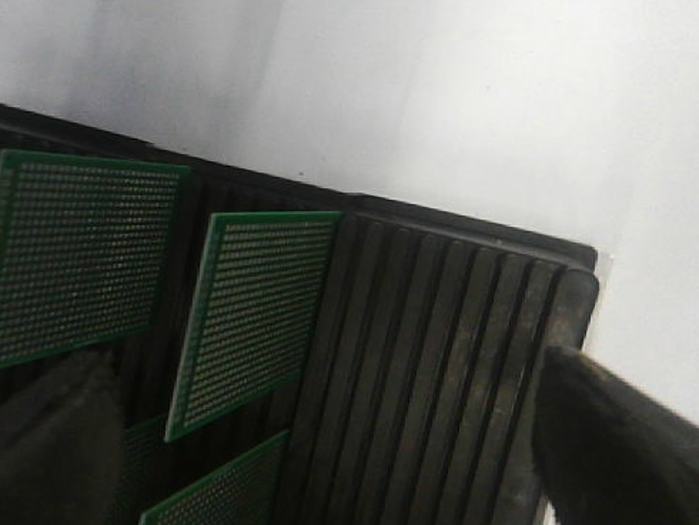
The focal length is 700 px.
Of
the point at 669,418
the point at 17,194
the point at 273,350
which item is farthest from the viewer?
the point at 273,350

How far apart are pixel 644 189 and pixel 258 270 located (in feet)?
0.53

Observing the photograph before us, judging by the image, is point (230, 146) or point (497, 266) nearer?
point (497, 266)

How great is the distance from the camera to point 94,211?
0.20m

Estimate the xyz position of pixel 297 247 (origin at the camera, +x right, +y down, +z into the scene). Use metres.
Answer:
(-0.016, -0.005, 0.218)

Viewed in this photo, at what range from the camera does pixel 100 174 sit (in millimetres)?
204

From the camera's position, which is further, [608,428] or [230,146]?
[230,146]

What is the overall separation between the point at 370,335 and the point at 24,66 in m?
0.18

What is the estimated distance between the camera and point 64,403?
3.67 inches

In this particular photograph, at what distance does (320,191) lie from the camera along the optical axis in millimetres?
264

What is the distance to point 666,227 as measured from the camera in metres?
0.27

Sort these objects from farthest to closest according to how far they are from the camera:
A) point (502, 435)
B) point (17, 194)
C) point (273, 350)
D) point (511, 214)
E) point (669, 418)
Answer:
point (511, 214) > point (502, 435) > point (273, 350) > point (17, 194) > point (669, 418)

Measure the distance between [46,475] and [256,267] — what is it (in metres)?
0.11

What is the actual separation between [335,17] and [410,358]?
13.7 centimetres

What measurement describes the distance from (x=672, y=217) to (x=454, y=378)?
0.355ft

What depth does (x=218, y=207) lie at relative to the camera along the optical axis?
0.804 feet

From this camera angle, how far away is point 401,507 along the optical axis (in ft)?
0.81

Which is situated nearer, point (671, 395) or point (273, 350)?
point (273, 350)

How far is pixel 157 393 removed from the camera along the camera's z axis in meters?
0.25

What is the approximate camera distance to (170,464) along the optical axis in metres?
0.25

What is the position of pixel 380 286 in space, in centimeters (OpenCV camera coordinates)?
(1.1, 0.8, 24.5)

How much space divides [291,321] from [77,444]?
0.13 m

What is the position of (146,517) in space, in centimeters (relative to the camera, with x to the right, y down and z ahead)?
(-5.2, 6.5, 18.1)
